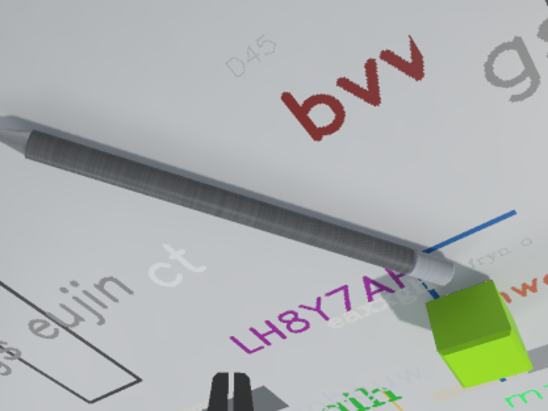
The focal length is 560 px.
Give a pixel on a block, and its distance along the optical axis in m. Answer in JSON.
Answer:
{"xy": [477, 335], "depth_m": 0.176}

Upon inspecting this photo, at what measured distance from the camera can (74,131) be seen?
0.156 metres

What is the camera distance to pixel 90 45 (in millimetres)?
140

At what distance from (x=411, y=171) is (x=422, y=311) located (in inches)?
2.44

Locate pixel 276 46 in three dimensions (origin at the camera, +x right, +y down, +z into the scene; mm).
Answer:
(0, -39, 140)

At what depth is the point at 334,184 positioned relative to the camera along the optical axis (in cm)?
16.6

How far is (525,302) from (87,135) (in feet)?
0.507

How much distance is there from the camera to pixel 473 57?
0.142 metres

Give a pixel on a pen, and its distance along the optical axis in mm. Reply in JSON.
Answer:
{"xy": [222, 204], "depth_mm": 161}

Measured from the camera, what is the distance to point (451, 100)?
5.86 inches

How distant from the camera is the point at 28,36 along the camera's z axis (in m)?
0.139

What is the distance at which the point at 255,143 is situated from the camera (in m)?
0.158

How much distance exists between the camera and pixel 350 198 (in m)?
0.169

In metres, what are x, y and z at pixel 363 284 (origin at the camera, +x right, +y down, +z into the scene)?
(0.030, 0.027, 0.192)
